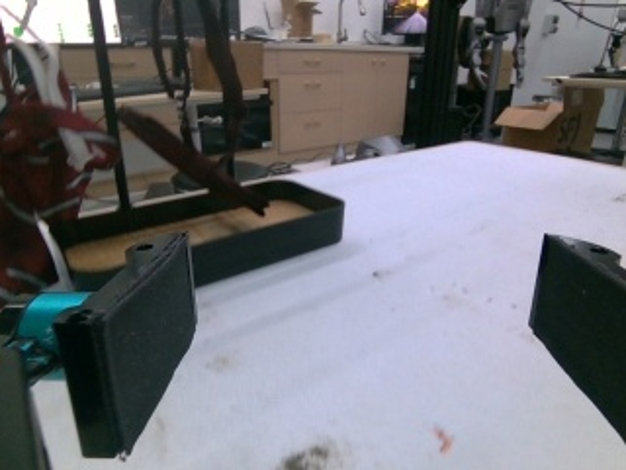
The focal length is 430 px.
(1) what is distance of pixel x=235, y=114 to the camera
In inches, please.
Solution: Looks like 13.8in.
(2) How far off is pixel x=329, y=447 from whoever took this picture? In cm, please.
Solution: Approximately 16.4cm.
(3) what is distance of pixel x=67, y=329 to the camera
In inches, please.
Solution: The camera is 2.4in from pixel x=67, y=329.
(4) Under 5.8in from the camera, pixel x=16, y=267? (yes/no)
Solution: No.
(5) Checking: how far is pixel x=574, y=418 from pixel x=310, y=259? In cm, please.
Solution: It comes to 18.8cm.
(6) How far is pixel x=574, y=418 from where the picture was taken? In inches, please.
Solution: Approximately 6.9in.
